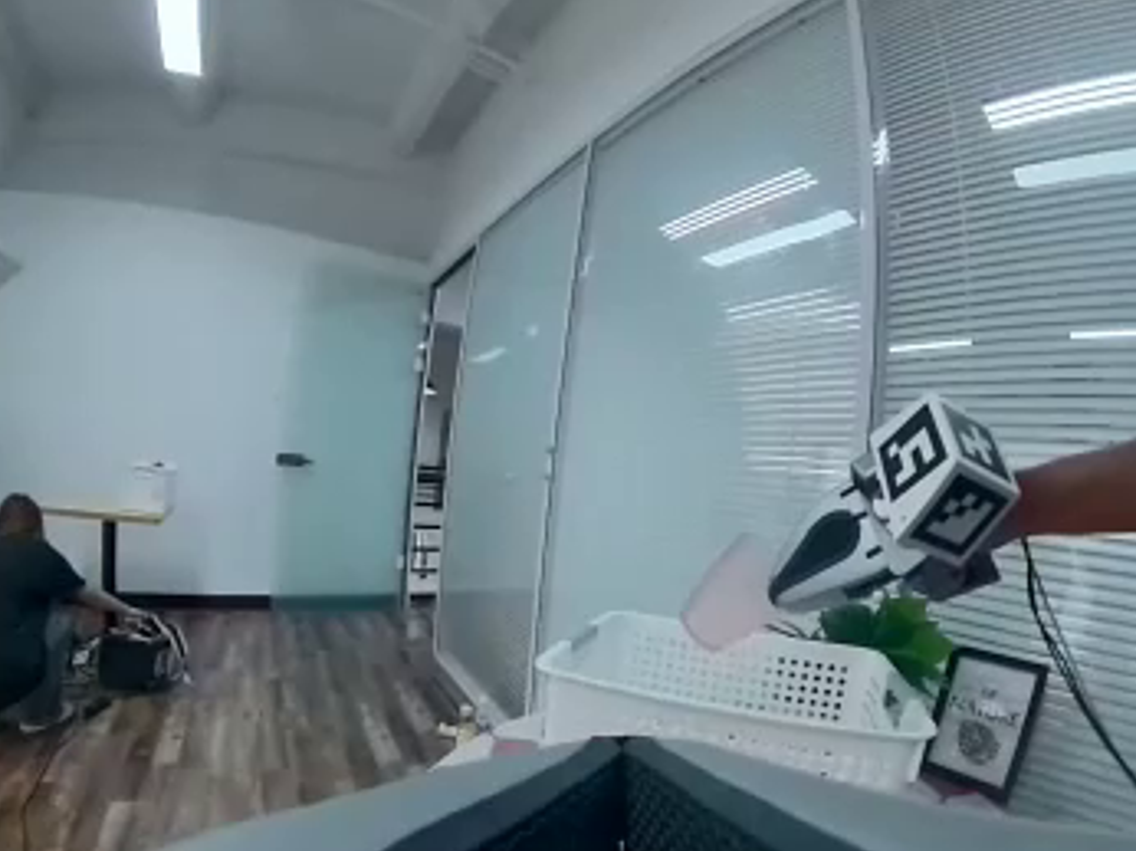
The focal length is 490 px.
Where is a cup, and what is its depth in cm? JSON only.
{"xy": [733, 596], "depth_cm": 41.9}
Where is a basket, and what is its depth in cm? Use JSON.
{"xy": [740, 678], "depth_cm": 61.0}
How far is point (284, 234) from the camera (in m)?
2.63
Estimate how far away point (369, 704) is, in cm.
199.6
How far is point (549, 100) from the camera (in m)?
1.98
